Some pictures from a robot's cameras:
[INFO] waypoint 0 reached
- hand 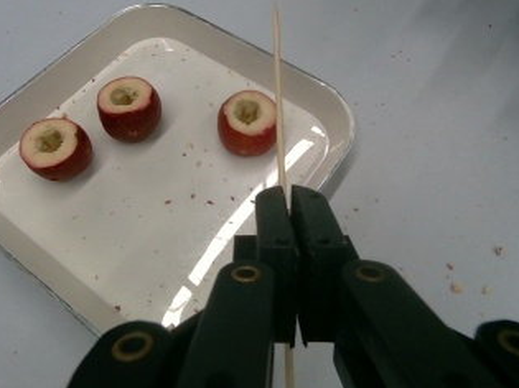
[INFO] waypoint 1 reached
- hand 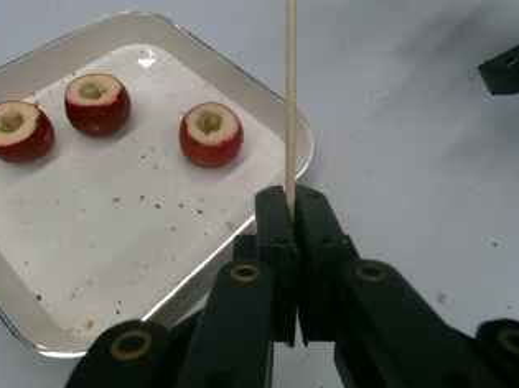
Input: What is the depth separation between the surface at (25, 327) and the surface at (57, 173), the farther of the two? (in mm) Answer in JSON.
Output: {"result_mm": 45}
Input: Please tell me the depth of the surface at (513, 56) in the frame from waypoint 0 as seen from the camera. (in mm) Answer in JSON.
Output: {"result_mm": 218}
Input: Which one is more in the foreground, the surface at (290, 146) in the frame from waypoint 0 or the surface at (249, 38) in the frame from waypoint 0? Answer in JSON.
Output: {"result": "surface at (290, 146) in the frame from waypoint 0"}
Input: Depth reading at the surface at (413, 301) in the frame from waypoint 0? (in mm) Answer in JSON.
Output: {"result_mm": 61}
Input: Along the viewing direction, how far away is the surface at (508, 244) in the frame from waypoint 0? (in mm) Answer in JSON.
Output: {"result_mm": 167}
